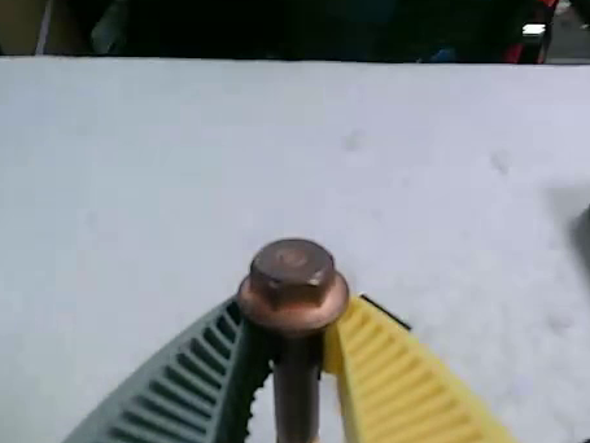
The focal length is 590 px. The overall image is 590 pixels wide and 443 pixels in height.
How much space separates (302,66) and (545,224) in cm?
21.0

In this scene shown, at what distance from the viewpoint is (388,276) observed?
339 mm

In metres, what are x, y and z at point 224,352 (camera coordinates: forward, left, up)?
(0.104, 0.012, -0.023)

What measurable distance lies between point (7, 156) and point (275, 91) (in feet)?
0.594

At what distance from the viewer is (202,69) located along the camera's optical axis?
43.2 centimetres

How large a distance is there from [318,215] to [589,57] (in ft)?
4.412

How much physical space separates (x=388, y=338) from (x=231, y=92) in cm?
34.2

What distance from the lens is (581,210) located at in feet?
1.273

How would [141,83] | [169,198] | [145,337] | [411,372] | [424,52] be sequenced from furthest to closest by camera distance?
[424,52] > [141,83] > [169,198] > [145,337] > [411,372]

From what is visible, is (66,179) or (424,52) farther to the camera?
(424,52)

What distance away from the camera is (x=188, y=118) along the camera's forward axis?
1.312ft

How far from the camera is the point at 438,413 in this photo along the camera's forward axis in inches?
3.55

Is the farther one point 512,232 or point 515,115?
point 515,115

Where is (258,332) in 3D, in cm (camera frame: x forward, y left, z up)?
(11.1, 0.7, -2.1)

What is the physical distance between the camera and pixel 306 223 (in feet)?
1.170

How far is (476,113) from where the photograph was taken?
0.436 m

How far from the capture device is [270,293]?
107mm
